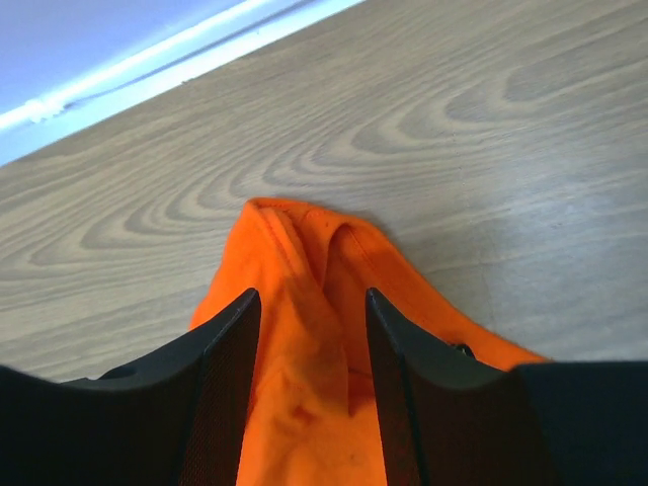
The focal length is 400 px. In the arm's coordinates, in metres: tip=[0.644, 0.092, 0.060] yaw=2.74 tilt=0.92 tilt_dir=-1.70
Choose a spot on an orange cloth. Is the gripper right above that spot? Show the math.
Orange cloth: pixel (311, 258)
Where the gripper would land: (335, 289)
Gap right in the picture ≈ -0.009 m
Gap up in the picture ≈ 0.014 m
Picture right, in the arm's axes = (cos(yaw), sin(yaw)) = (cos(2.74), sin(2.74)) = (-0.920, 0.391)
Picture up, in the arm's axes = (-sin(yaw), cos(yaw)) = (-0.391, -0.920)
Move = gap right · picture right + gap up · picture up = -0.009 · (-0.920, 0.391) + 0.014 · (-0.391, -0.920) = (0.003, -0.016) m
Target = tip + move = (0.644, 0.092) + (0.003, -0.016) = (0.647, 0.076) m
Length of the move = √(0.003² + (-0.016)²) = 0.016 m
Lined up (within 0.02 m)? 0.016 < 0.02, so yes
